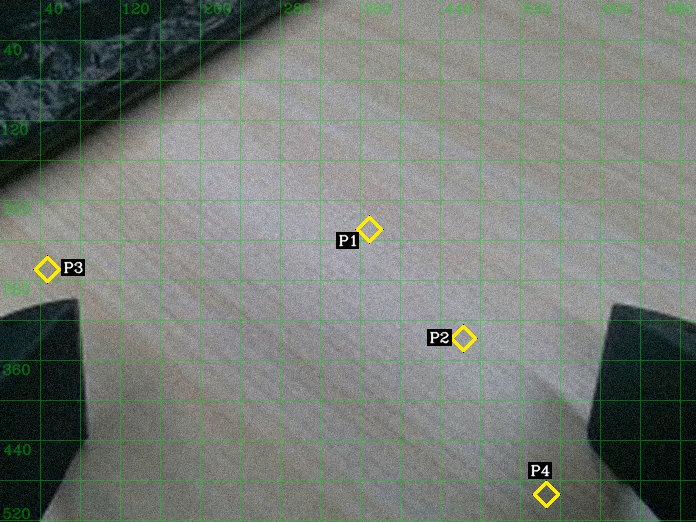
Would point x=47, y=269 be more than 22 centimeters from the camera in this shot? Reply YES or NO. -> NO
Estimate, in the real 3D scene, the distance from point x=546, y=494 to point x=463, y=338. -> 3.3 centimeters
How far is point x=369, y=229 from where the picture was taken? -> 14.2 centimeters
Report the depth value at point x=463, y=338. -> 13.1 centimeters
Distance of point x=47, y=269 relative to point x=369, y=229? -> 7.2 centimeters
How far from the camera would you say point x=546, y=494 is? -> 11.7 centimeters
